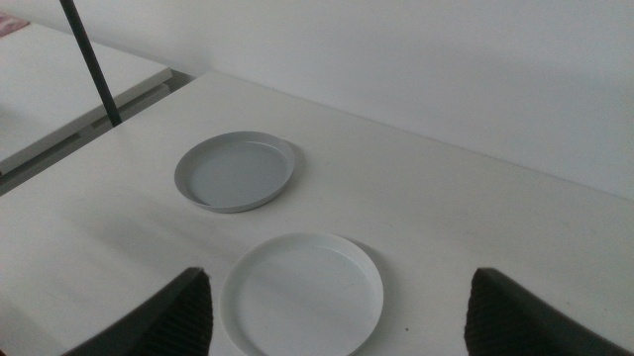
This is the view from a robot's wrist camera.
The white bowl at pixel <301, 293> lies ahead of the gripper tips, along the gripper axis, by 34.4 cm.
The lateral shift required before the jaws line up with the white bowl at pixel <301, 293> is 2.4 cm left.
